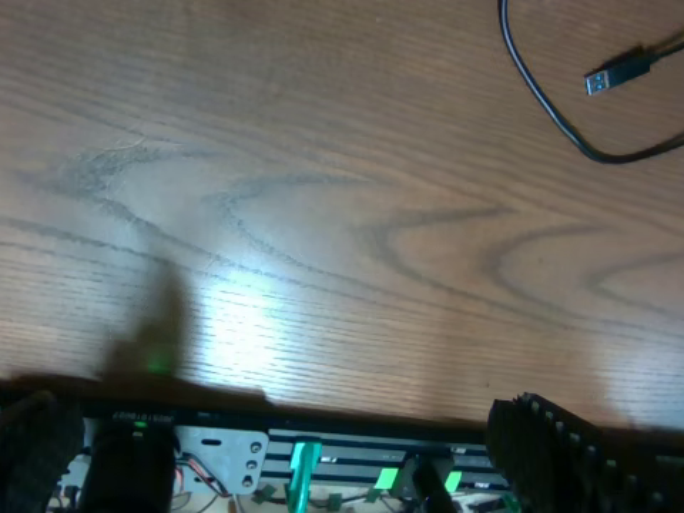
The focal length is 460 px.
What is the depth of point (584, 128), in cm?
32.2
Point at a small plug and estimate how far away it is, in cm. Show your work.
Pixel: (629, 66)
Edge pixels: (586, 87), (652, 54)
Span in pixels = √((652 − 586)² + (87 − 54)²) = 74 px
Real span ≈ 4.7 cm
Distance from the camera = focal length × real span ÷ span in pixels = 460 × 4.7 ÷ 74 = 29.2 cm
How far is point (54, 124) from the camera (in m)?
0.28
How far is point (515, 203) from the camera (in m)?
0.34
